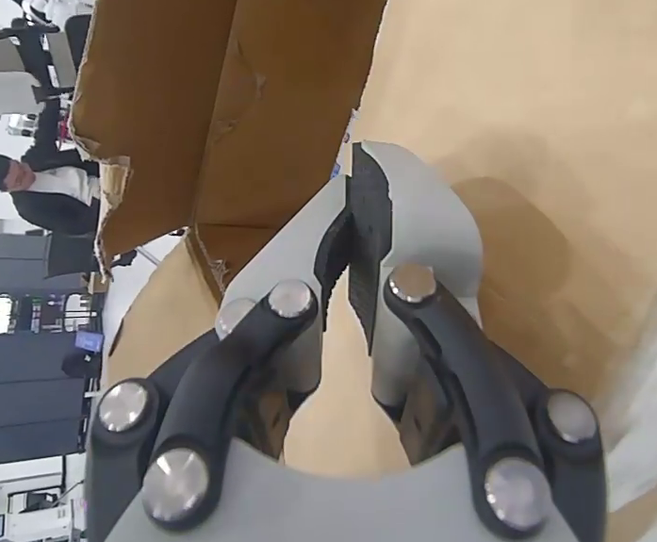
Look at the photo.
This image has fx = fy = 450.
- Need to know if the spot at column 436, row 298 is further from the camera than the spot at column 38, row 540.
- no
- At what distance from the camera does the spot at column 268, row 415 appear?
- 83mm
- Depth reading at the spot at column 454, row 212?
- 97mm
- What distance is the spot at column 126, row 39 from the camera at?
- 239mm
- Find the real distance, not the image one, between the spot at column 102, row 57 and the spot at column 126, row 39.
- 17mm
